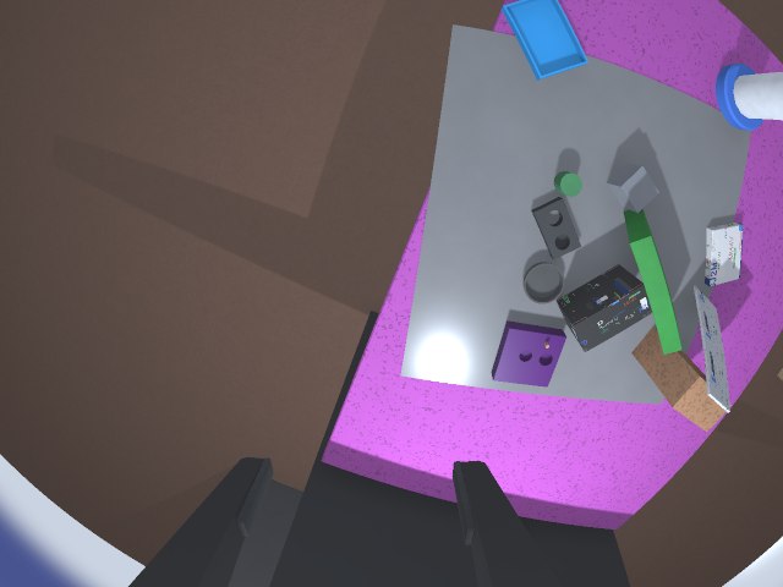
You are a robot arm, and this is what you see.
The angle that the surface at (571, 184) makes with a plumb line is 90°.
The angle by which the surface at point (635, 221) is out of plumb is 0°.
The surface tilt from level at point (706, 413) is 0°.
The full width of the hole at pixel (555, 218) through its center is 2 cm.
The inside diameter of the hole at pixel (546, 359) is 2 cm.
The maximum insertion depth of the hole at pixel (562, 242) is 1 cm.
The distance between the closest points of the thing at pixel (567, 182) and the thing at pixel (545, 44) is 11 cm.
